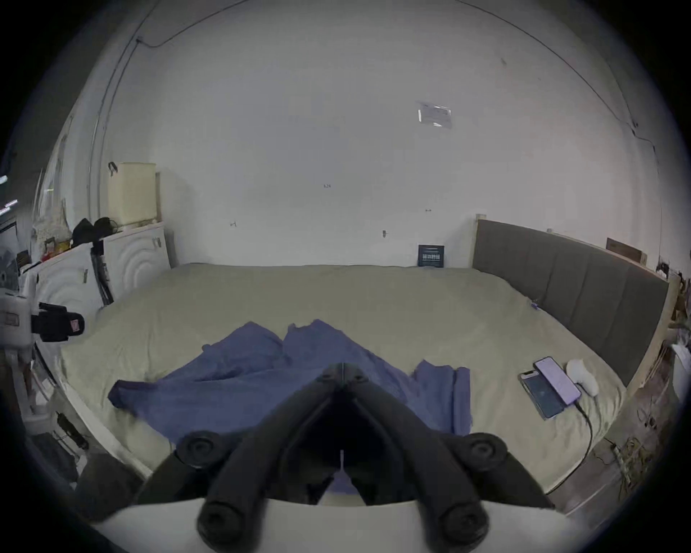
Could you check if point (313, 206) is closer to the camera than 200 centimeters? True or false?

True.

Give me the range from the camera to point (201, 331).

49.6 centimeters.

Check: point (323, 206) nearer than 300 centimeters to camera? True or false?

True.

Estimate how far from the lens point (292, 413) is.

6.5 centimeters.

Between point (278, 165) and point (401, 135), how far is it?

75.6 centimeters.

Say the depth of point (401, 135).

98.8 centimeters.

What's the camera's distance to point (322, 196)?

112.7 centimeters.

